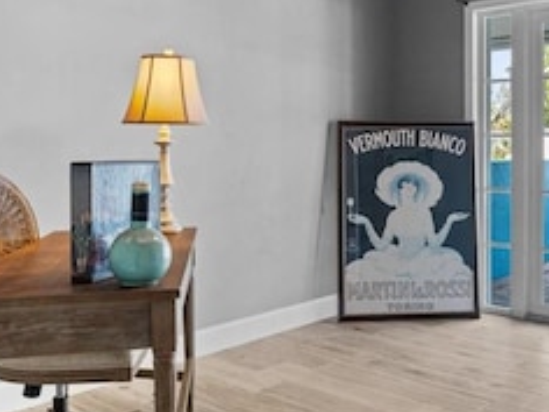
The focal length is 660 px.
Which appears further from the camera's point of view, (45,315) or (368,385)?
(368,385)

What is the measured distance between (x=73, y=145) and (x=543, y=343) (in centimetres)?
272

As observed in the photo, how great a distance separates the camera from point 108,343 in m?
1.75

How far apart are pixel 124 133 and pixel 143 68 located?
74 cm

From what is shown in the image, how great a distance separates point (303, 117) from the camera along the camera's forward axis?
4.24 metres

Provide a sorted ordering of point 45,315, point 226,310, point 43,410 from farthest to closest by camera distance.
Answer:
point 226,310
point 43,410
point 45,315

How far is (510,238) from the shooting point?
4.29m

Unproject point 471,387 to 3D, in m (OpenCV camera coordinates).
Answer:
(0.94, 0.84, 3.10)

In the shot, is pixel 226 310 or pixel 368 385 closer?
pixel 368 385

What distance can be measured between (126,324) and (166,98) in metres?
1.18

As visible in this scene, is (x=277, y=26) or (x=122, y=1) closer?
(x=122, y=1)

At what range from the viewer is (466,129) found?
14.0 ft

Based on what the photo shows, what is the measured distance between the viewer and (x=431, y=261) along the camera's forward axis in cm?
433

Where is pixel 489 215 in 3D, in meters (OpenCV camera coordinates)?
(1.50, 0.06, 4.44)

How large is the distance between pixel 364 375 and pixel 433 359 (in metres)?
0.44

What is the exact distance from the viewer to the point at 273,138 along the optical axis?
4076 millimetres

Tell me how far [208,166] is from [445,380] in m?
1.68

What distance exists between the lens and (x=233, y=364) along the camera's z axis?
11.9ft

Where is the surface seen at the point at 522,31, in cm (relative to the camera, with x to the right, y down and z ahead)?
(165, -116, 411)

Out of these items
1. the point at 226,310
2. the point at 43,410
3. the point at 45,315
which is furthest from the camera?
the point at 226,310

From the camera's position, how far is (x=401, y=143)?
14.3 ft

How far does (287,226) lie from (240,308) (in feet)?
1.88

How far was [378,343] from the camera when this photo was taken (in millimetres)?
3866
